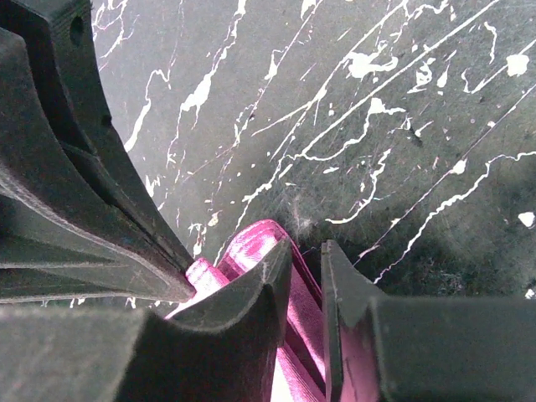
Give me the fingertip distance to the cloth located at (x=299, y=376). Answer in m.

0.051

